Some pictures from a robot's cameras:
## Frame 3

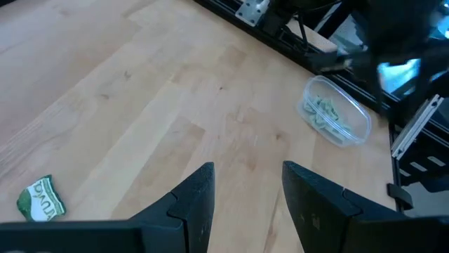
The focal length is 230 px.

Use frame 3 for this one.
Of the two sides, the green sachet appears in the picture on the left.
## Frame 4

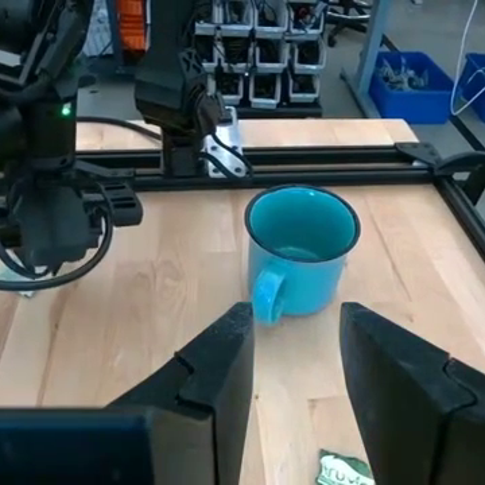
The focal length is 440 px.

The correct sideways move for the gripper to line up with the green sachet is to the right.
